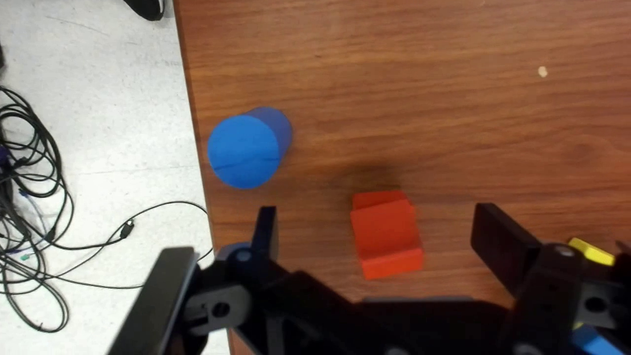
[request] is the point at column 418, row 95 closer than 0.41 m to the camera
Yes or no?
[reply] Yes.
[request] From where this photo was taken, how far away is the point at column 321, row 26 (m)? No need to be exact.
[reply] 0.19 m.
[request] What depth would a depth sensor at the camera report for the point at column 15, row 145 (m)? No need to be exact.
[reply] 1.02 m.
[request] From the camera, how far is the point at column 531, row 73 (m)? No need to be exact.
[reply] 0.19 m.
